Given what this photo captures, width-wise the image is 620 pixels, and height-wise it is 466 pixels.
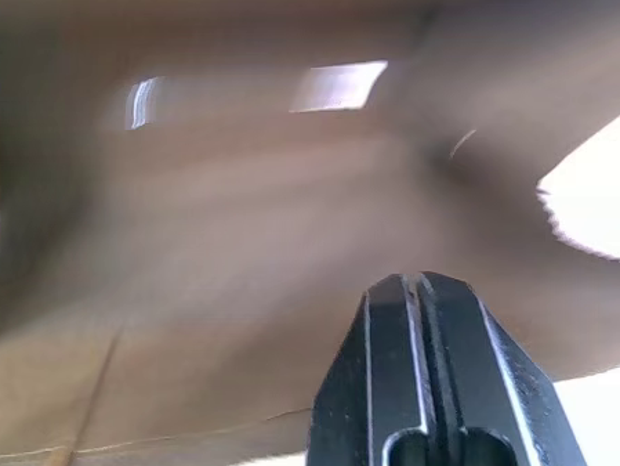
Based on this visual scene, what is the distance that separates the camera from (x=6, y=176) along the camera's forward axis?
0.534 feet

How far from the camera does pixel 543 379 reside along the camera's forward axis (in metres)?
0.069

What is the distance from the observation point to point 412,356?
0.230 feet

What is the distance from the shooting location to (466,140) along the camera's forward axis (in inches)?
7.25

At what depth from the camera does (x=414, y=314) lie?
0.079 metres

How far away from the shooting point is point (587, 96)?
16.2 cm

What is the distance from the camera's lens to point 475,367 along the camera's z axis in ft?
0.221

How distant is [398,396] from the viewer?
65 millimetres

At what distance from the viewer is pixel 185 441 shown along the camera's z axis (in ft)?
0.310
